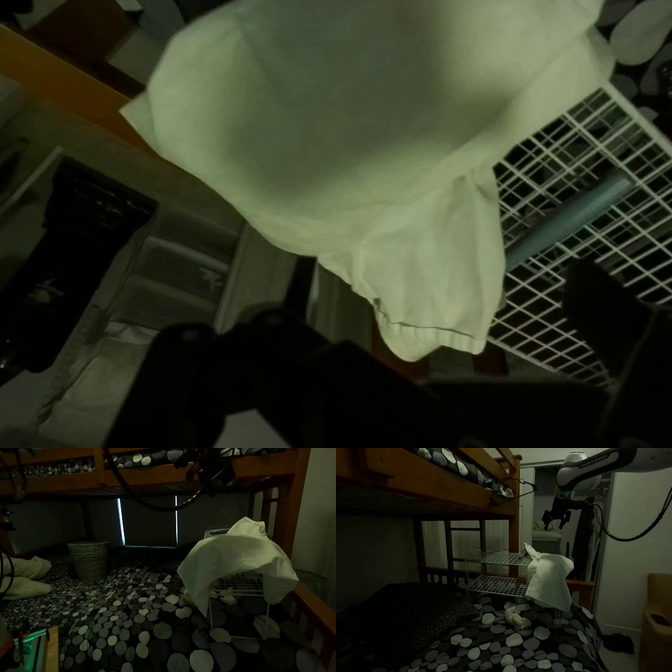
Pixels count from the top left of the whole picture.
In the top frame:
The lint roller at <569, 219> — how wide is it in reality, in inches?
Approximately 0.9 in.
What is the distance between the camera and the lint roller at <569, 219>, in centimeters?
Approximately 34.0 cm.
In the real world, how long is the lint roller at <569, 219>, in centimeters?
Approximately 10.5 cm.
